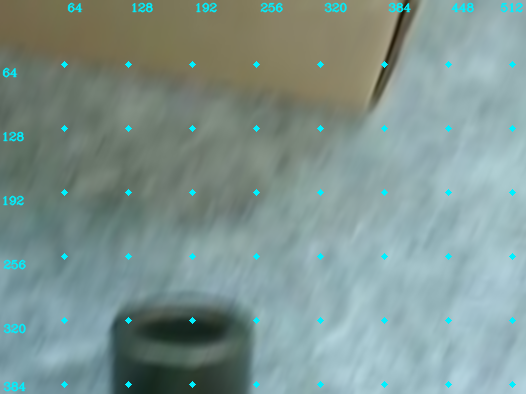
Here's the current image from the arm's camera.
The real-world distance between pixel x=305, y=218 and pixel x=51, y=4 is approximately 6.2 centimetres.
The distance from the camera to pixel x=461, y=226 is 16.8 centimetres.
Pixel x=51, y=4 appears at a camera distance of 14.5 centimetres.
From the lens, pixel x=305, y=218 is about 16.9 centimetres away.
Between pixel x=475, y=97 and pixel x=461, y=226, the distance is 2.6 centimetres.
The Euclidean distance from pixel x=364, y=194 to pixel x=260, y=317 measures 3.2 centimetres.
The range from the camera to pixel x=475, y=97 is 17.3 centimetres.
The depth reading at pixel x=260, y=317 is 16.5 centimetres.
